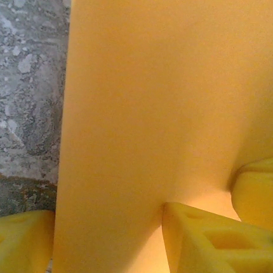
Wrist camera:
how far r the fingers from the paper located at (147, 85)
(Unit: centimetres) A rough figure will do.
5 cm
